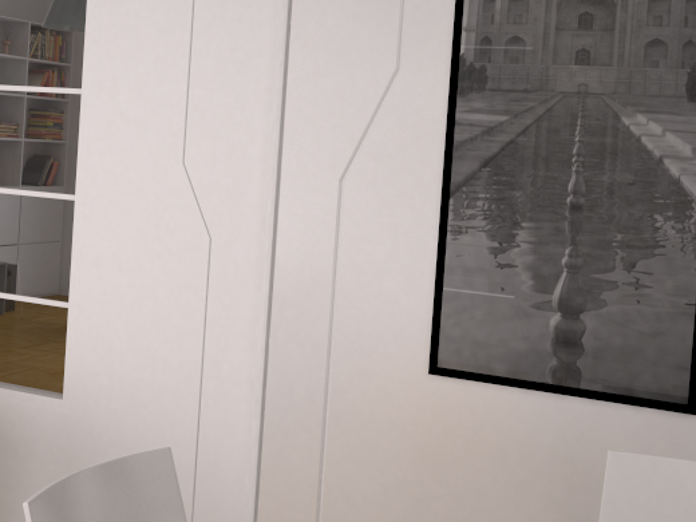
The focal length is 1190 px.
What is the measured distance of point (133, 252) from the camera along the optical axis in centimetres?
430

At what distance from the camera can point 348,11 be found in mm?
3753

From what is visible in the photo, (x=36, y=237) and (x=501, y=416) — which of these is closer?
(x=501, y=416)

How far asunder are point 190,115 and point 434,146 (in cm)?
98

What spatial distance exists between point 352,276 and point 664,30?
119cm

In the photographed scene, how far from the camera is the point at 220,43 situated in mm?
4113

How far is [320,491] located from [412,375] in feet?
1.68

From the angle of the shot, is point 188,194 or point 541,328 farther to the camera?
point 188,194

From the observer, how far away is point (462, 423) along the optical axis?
3.70 metres

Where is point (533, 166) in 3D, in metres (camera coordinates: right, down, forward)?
(0.54, -0.28, 3.55)

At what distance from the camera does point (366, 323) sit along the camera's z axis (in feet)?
12.5

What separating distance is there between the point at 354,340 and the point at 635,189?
0.99 meters

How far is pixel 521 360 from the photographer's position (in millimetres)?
3604

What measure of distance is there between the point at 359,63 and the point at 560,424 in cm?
126

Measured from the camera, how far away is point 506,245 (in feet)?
11.8

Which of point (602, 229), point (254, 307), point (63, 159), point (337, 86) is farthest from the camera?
point (63, 159)

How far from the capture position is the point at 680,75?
3.38 m

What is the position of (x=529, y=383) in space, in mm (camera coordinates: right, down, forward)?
(532, 360, 3607)

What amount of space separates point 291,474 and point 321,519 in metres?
0.17

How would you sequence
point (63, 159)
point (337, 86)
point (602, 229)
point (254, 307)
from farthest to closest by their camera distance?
point (63, 159)
point (254, 307)
point (337, 86)
point (602, 229)

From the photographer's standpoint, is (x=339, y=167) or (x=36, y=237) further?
(x=36, y=237)

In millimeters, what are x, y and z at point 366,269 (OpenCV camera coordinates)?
(55, 26, 3787)

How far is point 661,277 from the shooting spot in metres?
3.44
